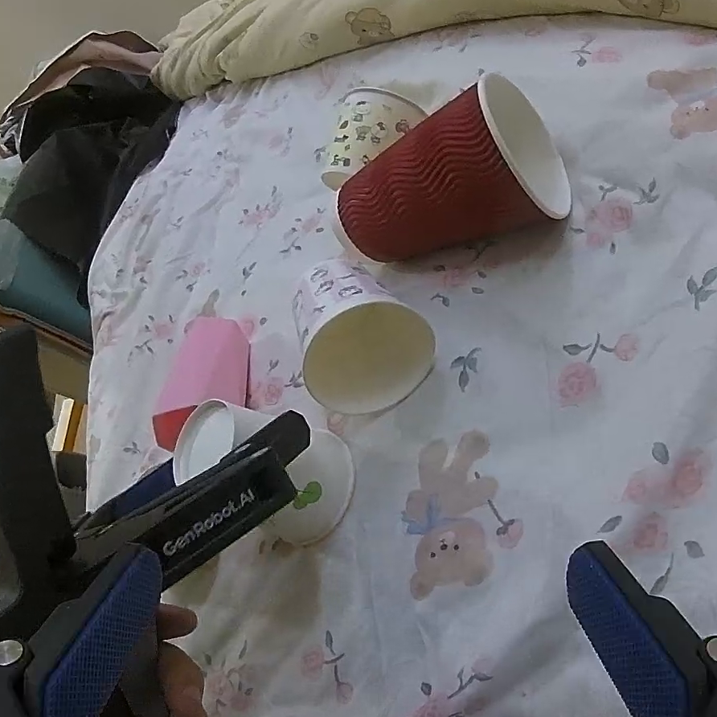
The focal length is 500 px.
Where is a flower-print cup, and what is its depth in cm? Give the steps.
Pixel: (367, 348)
Endpoints: (308, 391), (391, 295)
Size in the image = √((391 − 308)² + (391 − 295)²) = 127 px
Actual size ≈ 6.4 cm
Depth = focal length × actual size / size in the image = 500 × 6.4 / 127 = 25.2 cm
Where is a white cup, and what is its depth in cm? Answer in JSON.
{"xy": [372, 120], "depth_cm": 30.1}
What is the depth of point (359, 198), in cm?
26.9
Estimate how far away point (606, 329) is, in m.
0.207
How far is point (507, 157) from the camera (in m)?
0.196
